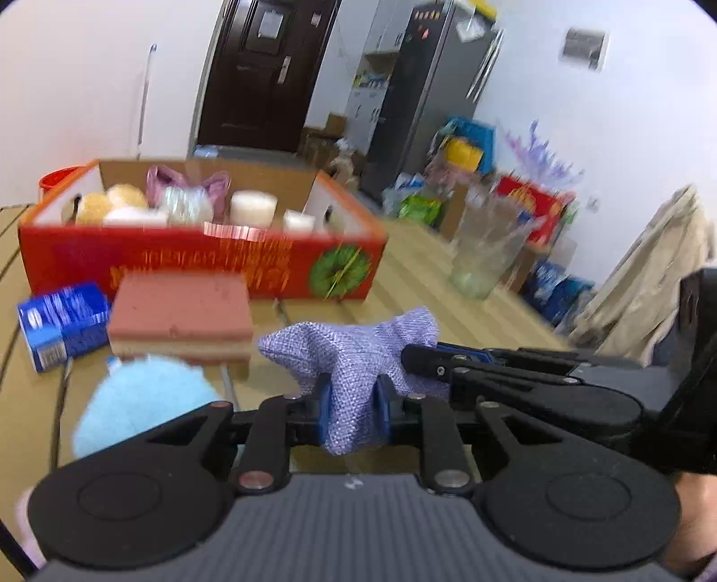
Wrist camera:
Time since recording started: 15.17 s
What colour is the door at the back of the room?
Dark brown
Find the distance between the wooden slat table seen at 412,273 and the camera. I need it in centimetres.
42.9 cm
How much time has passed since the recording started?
15.17 s
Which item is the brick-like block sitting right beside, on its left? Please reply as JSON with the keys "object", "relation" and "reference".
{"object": "brick-like block", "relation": "next to", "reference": "small blue and white packet"}
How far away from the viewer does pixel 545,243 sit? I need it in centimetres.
152.0 cm
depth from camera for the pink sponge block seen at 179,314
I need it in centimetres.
19.9 cm
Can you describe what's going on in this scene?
A black gripper is holding a bunched-up piece of soft fabric above a table made of slats. Other objects sit on the table, including an open box full of small items, a brick-shaped block and a small packet. Behind it is a white-walled room with a door, a tall dark appliance and assorted clutter.
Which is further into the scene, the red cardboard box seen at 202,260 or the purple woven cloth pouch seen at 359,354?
the red cardboard box
